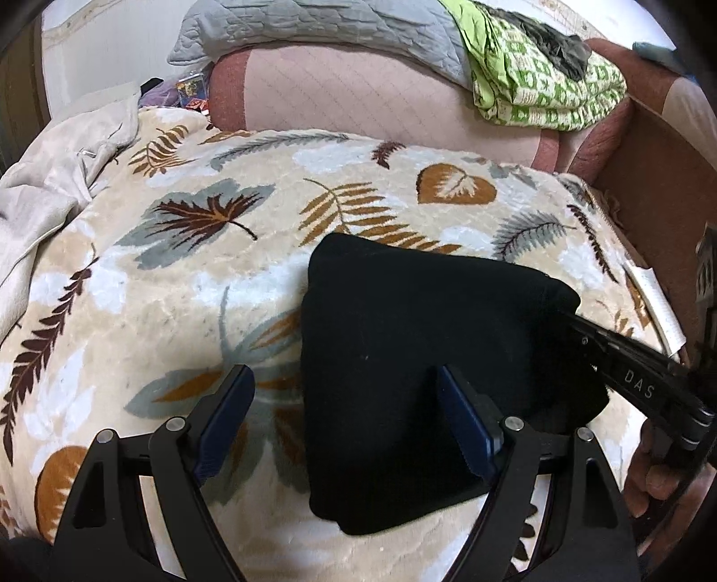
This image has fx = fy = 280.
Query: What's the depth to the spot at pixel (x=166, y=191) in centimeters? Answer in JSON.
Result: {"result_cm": 26.5}
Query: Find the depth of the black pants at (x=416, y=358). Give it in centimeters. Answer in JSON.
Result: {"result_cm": 12.5}
